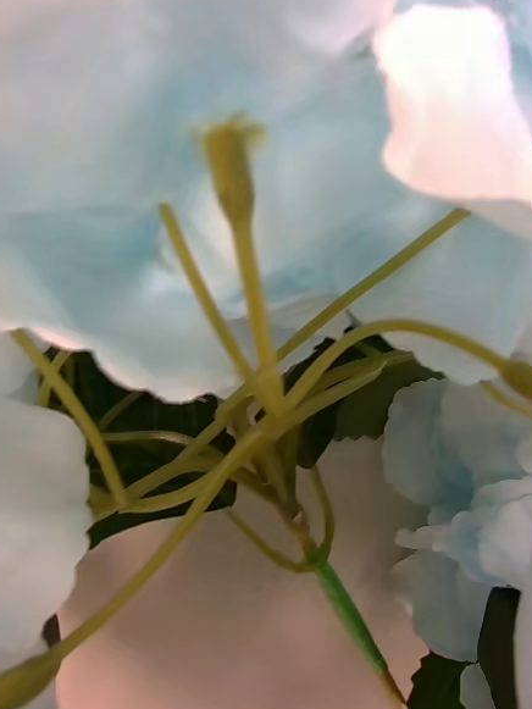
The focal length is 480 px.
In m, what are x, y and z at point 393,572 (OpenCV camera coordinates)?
(0.038, 0.065, 0.140)

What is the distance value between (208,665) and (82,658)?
0.109 ft

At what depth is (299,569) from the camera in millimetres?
135

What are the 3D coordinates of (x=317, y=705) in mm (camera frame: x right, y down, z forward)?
(15, 103, 136)

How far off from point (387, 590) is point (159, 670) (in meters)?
0.068

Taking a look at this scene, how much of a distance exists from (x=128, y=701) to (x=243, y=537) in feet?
0.169

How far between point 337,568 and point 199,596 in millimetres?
40

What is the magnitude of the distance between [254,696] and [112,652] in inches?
1.67

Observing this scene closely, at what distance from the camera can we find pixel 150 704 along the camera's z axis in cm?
12.5

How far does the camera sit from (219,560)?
5.08 inches

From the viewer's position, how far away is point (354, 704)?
0.139 metres

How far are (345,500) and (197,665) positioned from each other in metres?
0.061

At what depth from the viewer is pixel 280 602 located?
0.134 m

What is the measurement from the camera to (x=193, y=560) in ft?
0.418

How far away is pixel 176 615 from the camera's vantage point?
12.7 cm

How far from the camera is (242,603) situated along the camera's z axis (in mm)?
131

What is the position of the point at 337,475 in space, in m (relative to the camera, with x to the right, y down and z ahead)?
(0.020, 0.035, 0.136)

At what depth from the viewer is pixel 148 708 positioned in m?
0.125
